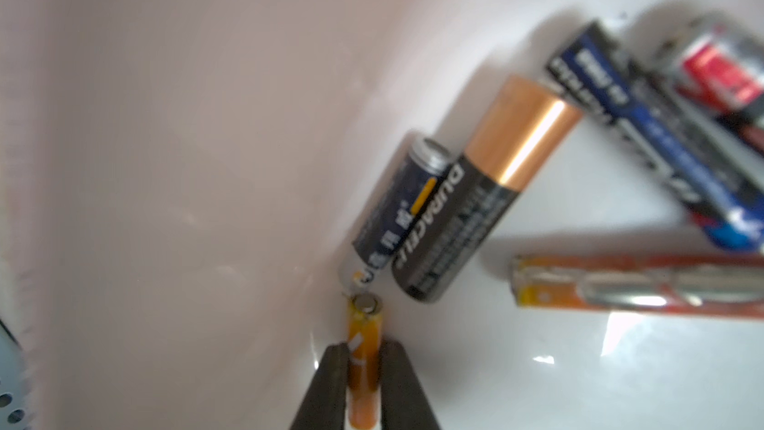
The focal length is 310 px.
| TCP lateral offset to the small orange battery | 0.1 cm to the right |
